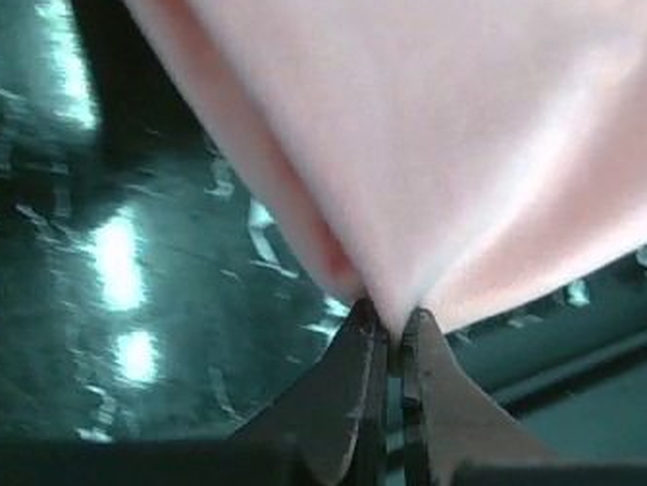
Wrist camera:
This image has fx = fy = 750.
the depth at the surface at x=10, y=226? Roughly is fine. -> 20 centimetres
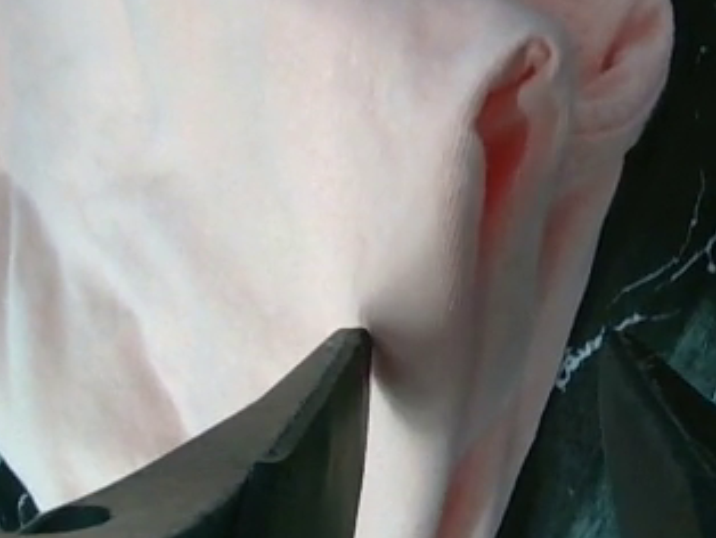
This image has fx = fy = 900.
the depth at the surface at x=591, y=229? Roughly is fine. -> 15 centimetres
